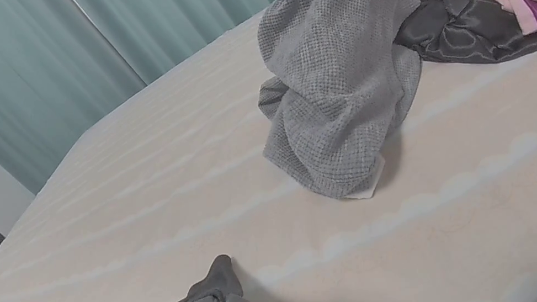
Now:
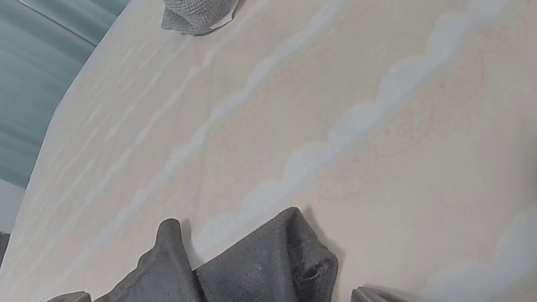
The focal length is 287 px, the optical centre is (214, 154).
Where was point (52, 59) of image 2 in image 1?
[97, 81]
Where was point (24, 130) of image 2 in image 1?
[46, 136]
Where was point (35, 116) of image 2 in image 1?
[61, 127]
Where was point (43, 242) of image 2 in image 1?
out of view
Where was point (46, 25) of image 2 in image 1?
[102, 46]
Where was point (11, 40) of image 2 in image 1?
[64, 47]
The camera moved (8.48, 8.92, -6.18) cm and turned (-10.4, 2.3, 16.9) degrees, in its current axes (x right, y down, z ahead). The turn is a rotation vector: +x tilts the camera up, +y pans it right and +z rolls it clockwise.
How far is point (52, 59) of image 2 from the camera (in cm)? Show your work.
Match in image 1: (97, 81)
Lens distortion: too large to triangulate
Estimated depth ~ 157.6 cm
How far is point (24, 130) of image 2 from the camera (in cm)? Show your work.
Match in image 1: (46, 136)
Lens distortion: too large to triangulate
Estimated depth ~ 195.9 cm
